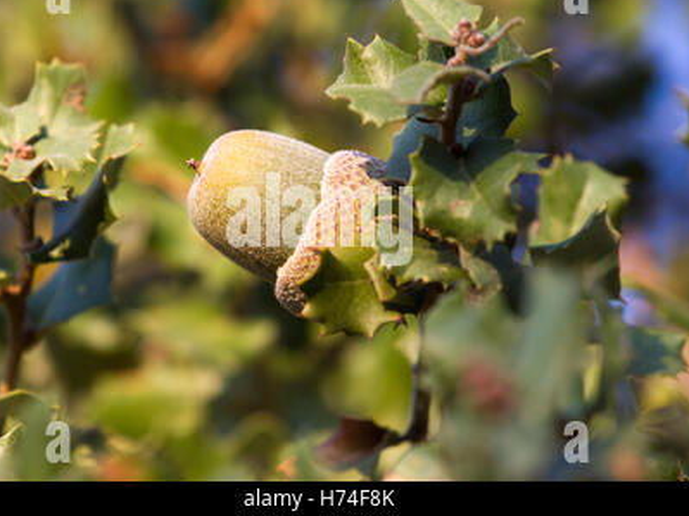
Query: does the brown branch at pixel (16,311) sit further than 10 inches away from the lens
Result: No
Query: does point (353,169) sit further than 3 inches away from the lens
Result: Yes
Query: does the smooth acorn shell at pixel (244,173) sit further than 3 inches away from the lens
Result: Yes
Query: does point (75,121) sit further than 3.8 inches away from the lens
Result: Yes
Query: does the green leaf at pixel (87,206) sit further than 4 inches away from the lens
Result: Yes
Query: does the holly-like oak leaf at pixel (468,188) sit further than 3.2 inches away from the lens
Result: Yes
